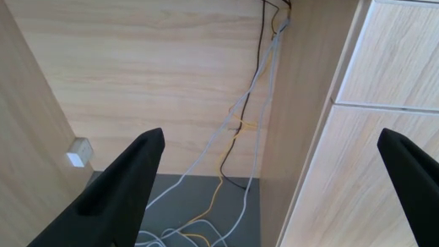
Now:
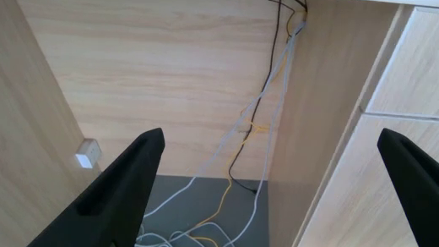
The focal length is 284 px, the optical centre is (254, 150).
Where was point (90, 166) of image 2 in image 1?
[82, 164]
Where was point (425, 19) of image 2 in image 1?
[383, 9]
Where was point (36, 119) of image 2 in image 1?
[25, 118]
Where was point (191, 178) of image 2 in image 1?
[180, 176]
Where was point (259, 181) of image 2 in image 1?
[249, 178]
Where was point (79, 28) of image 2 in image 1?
[67, 27]
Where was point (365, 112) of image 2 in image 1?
[336, 103]
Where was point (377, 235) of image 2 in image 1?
[360, 227]
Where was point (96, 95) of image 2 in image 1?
[86, 94]
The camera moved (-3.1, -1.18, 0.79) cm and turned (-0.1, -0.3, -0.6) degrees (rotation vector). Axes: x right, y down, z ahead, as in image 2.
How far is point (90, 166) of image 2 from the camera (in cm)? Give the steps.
In image 1: (82, 164)
Lens distortion: small
Without the rotation = (82, 164) rotated by (0.1, 0.3, 0.6) degrees = (84, 162)
Shift in x = 84 − 90 = -6 px, too small to triangulate
Depth by eye ≈ 108.6 cm
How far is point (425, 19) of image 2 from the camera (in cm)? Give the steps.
In image 1: (383, 9)
Lens distortion: small
Without the rotation = (383, 9) rotated by (0.1, 0.3, 0.6) degrees = (386, 9)
Shift in x = 386 − 425 = -39 px
Pixels from centre = 386 − 254 = 132 px
Depth = (focal length × move right − pixels from centre × move ahead) / shift = (284 × (-3.1) − 132 × 0.79) / (-39) = (-880.4 − 104.28) / (-39) = -984.68 / (-39) = 25.2 cm
